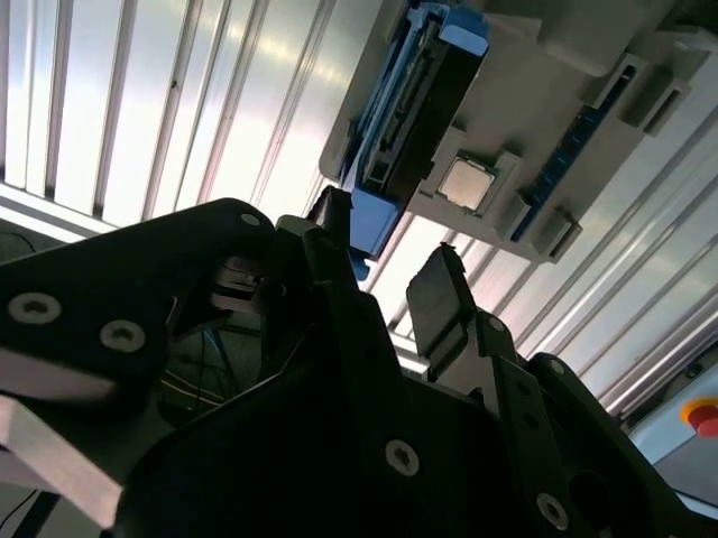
Input: quick check: the point at (710, 380) or the point at (47, 452) closer to cam?
Output: The point at (47, 452).
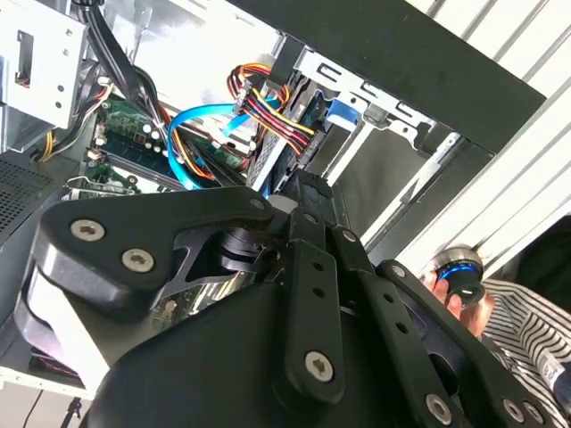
Input: quick check: the point at (295, 234) or the point at (212, 367) closer to cam?
Output: The point at (212, 367).
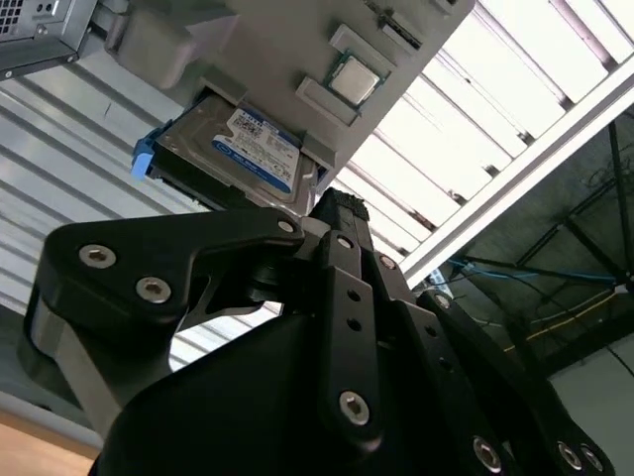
Input: quick check: the point at (109, 290) or the point at (247, 232) closer to cam?
Output: The point at (109, 290).
